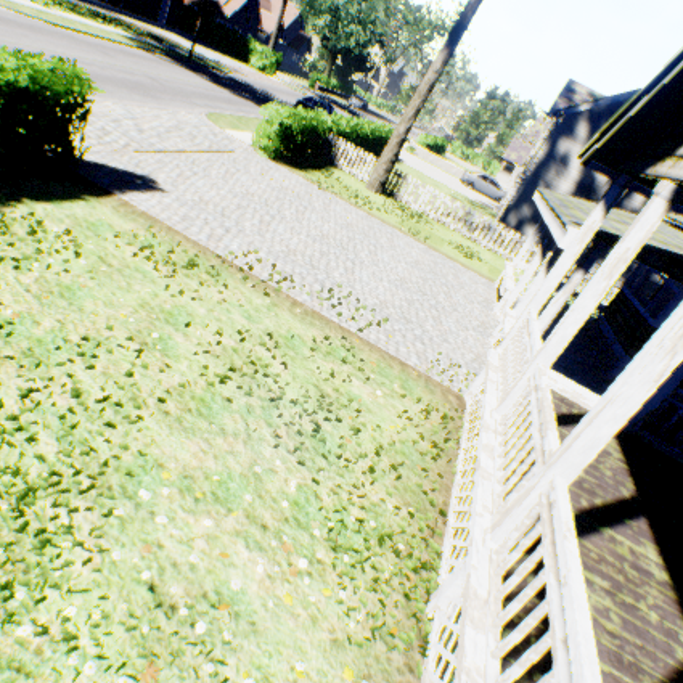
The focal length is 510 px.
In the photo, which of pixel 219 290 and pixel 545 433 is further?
pixel 219 290

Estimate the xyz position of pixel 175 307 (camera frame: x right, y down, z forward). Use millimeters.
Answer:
(-2554, -526, 7895)

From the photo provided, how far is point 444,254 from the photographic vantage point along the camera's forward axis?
19.1m

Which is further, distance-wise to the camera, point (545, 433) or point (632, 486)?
point (632, 486)

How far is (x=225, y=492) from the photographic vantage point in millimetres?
5339

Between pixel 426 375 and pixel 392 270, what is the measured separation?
17.8 ft

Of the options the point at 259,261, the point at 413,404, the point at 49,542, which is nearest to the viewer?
the point at 49,542

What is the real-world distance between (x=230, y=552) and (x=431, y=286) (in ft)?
37.0

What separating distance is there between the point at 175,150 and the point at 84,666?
47.0 ft

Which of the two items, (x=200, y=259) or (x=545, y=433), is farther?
(x=200, y=259)

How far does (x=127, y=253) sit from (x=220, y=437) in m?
4.35

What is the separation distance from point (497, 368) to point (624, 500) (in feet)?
8.69

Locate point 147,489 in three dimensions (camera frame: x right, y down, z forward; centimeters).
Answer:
(-188, 142, 495)

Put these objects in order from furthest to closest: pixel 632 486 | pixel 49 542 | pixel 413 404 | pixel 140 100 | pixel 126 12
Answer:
1. pixel 126 12
2. pixel 140 100
3. pixel 413 404
4. pixel 632 486
5. pixel 49 542

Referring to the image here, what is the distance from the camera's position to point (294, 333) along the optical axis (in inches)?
350

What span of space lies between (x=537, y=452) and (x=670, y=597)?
93.4 inches

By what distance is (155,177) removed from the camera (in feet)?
40.5

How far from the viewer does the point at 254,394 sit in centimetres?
695

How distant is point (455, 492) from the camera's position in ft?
22.7

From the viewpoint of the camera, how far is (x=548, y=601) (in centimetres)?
334

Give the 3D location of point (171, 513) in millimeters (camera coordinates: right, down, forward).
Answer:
(-1610, 1620, 4846)

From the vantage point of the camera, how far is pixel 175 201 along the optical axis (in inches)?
458

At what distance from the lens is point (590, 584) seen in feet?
16.7
